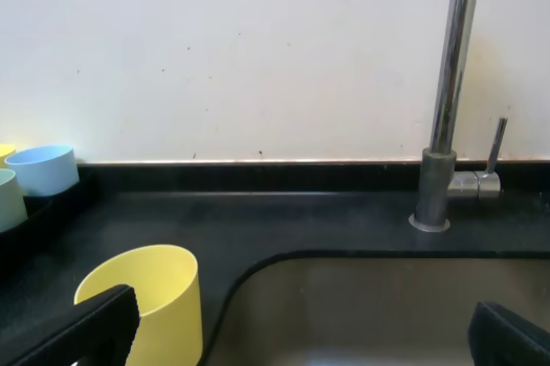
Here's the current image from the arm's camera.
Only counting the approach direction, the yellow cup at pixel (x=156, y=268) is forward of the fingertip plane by 13.9cm.
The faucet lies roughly 34.7cm from the fingertips.
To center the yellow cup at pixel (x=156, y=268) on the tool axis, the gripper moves 12.0cm left and 10.6cm down.
